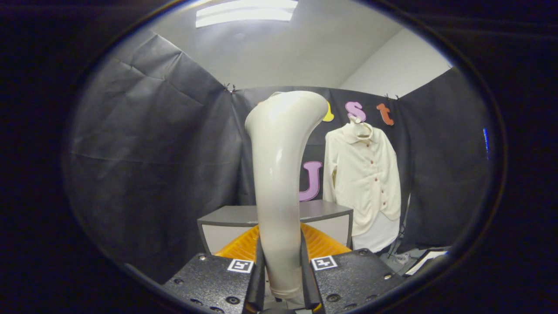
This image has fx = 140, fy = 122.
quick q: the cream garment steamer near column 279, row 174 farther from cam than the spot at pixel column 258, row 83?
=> no
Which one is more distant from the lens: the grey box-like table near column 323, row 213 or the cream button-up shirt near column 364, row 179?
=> the cream button-up shirt
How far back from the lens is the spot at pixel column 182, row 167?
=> 50.4cm
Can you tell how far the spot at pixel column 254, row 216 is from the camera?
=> 45.5cm
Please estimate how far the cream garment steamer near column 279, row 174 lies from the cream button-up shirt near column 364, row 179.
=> 60.7cm
